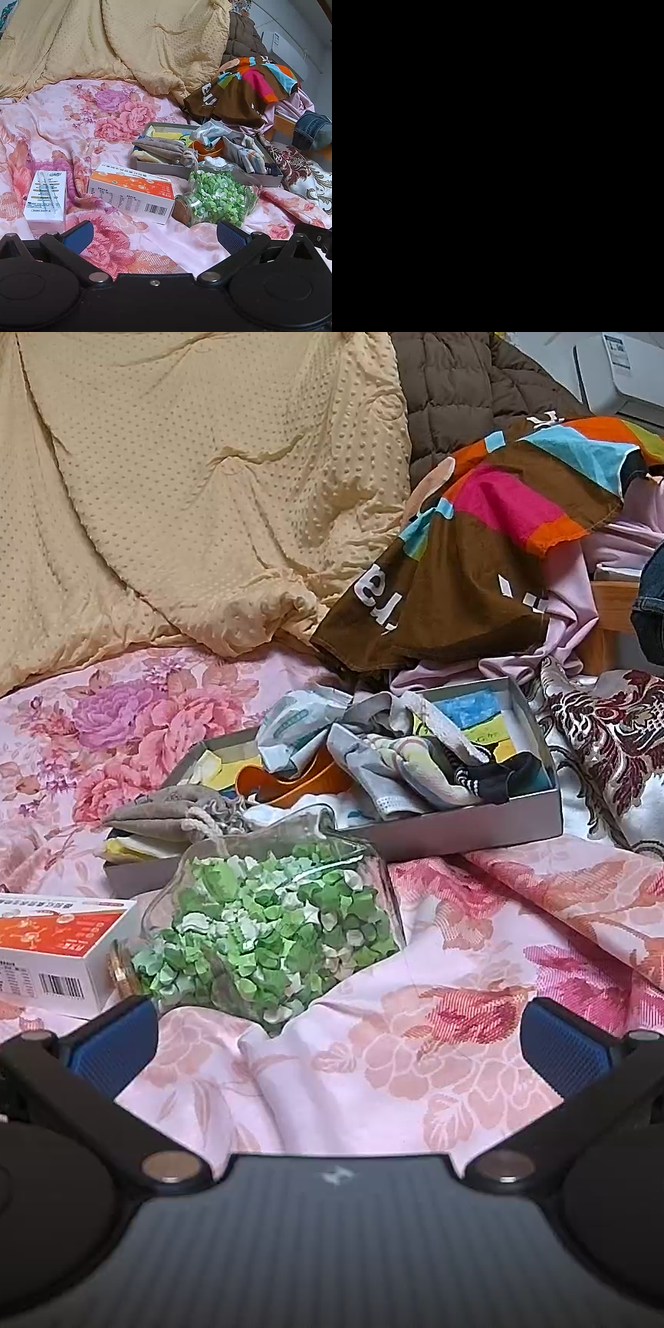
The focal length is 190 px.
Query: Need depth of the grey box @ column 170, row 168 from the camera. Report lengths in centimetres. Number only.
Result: 40.2
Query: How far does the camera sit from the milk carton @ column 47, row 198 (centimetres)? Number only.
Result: 20.8
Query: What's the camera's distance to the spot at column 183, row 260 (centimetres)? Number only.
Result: 22.5
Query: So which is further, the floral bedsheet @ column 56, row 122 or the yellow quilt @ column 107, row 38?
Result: yellow quilt
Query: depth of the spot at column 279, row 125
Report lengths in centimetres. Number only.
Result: 63.4
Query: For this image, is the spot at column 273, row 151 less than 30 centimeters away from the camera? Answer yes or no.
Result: No
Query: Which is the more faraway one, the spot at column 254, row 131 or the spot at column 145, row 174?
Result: spot at column 254, row 131
